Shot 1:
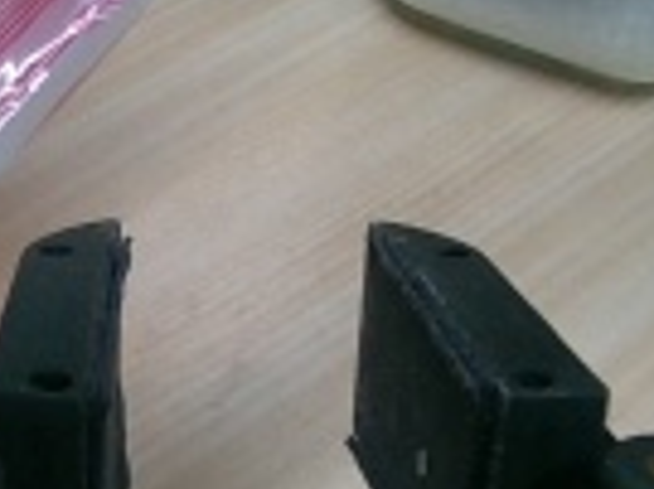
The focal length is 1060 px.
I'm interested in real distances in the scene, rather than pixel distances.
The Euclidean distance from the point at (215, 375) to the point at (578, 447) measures 9.9 cm.
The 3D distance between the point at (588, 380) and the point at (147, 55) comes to 15.7 cm.
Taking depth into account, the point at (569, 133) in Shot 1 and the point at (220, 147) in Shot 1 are 7.3 cm apart.
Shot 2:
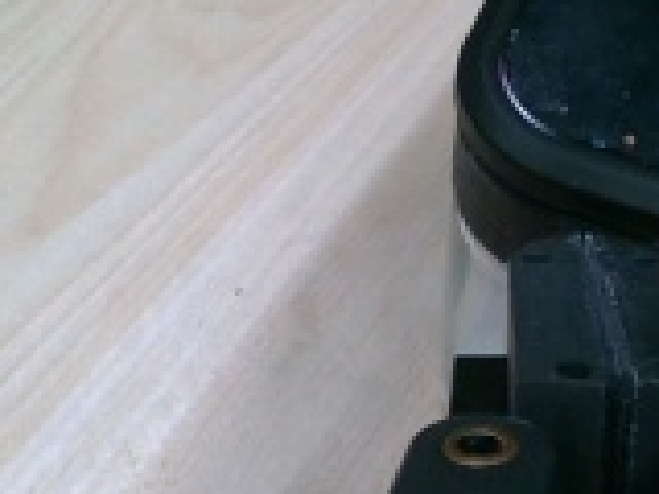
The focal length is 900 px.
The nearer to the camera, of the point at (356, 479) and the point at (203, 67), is the point at (356, 479).
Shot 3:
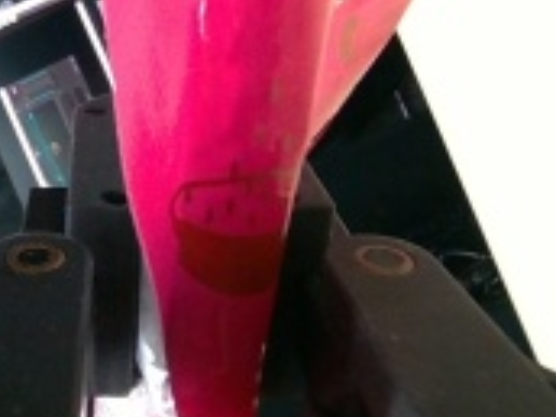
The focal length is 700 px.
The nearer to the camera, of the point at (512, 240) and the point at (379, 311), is the point at (379, 311).
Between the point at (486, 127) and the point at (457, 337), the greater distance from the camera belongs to the point at (486, 127).
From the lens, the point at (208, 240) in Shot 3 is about 7.0 cm away.
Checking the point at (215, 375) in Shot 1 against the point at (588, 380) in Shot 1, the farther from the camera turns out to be the point at (215, 375) in Shot 1.
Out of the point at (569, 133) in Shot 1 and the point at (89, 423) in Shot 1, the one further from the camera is the point at (569, 133) in Shot 1.
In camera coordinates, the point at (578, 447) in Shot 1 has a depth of 8.1 cm.
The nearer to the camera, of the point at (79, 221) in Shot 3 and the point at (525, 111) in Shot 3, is the point at (79, 221) in Shot 3.
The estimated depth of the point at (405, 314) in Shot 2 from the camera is 19.0 cm.
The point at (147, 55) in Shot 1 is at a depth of 22.0 cm.
